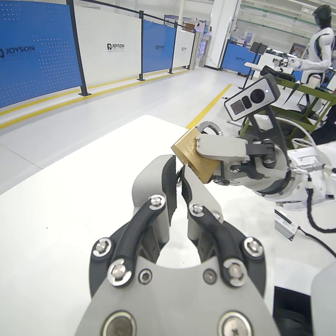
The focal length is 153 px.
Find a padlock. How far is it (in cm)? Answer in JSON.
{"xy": [186, 150], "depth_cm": 13.2}
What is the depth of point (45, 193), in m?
0.331
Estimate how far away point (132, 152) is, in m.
0.494
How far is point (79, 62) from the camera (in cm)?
200.9
